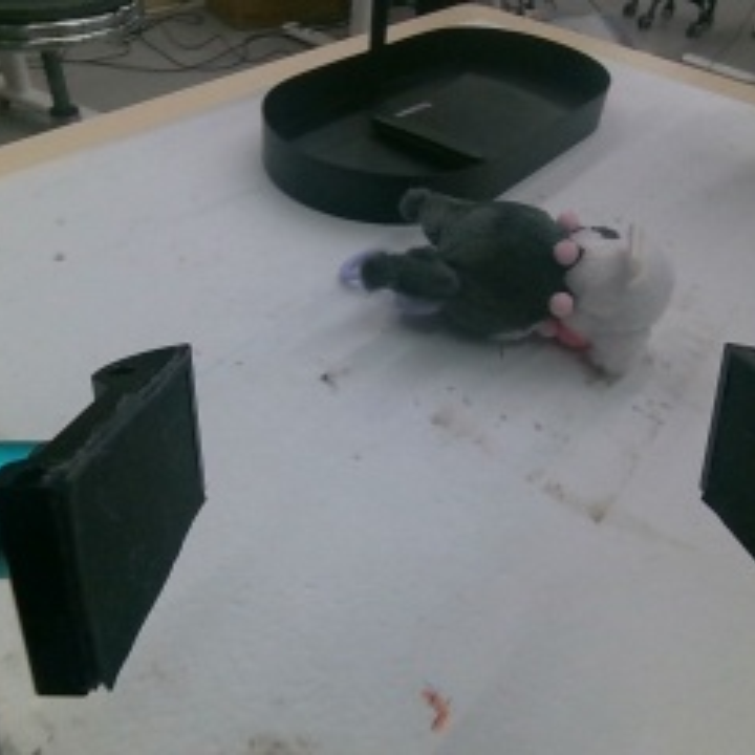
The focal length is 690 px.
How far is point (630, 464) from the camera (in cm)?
26.8
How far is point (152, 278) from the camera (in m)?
0.329
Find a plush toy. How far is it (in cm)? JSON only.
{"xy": [520, 275], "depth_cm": 28.8}
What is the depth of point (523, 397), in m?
0.290
